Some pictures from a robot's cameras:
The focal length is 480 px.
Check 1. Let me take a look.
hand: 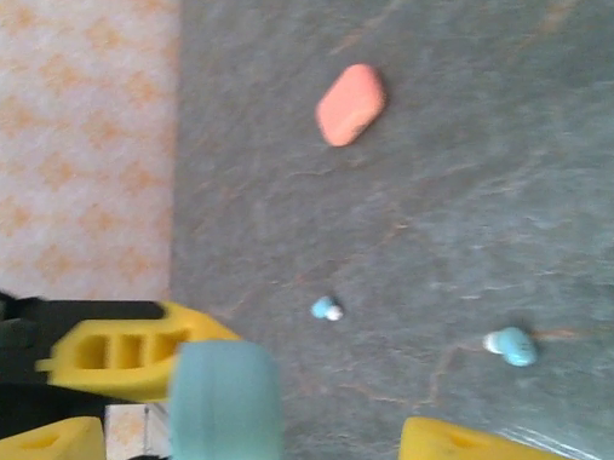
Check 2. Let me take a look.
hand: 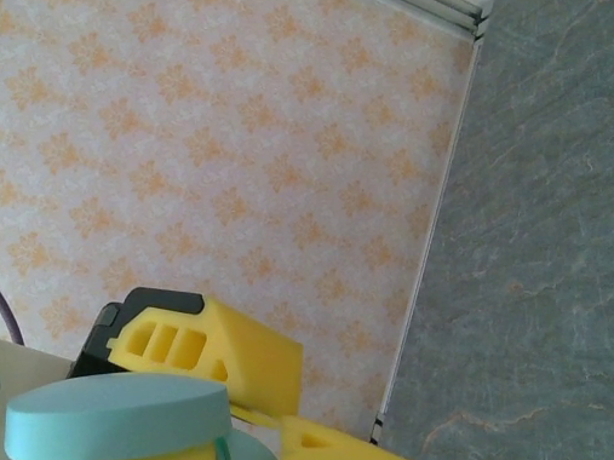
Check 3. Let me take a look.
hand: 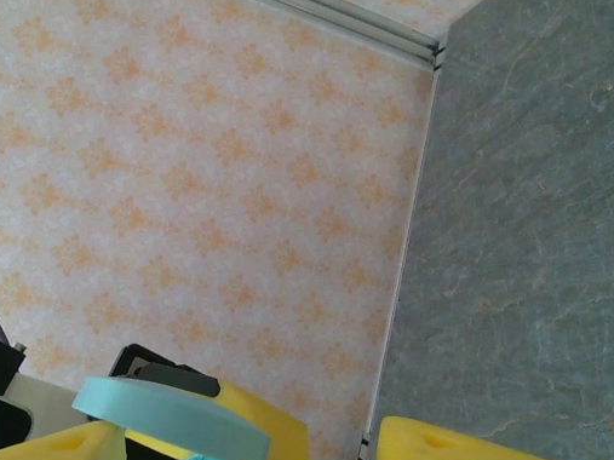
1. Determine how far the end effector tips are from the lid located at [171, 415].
17 mm
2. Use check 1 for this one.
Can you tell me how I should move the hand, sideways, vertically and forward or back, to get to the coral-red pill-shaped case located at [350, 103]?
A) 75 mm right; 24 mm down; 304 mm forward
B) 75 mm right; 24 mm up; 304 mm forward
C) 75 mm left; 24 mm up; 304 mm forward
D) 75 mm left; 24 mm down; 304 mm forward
B) 75 mm right; 24 mm up; 304 mm forward
